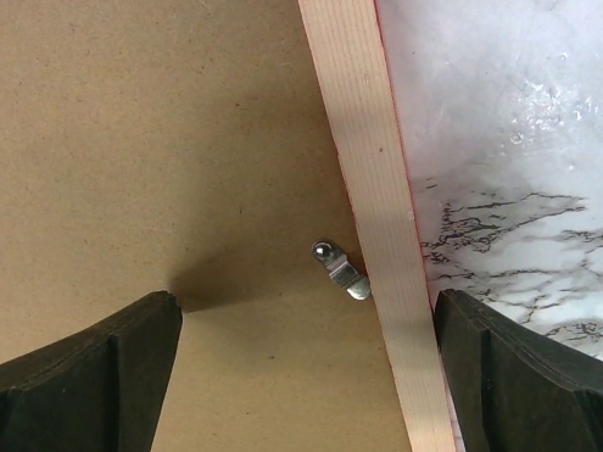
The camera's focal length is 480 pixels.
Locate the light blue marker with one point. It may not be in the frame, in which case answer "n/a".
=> n/a
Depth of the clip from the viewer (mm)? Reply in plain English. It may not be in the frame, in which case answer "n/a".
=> Along the camera's viewing axis, the clip is 143 millimetres out.
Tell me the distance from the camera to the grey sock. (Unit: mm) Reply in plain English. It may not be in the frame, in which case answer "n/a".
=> n/a
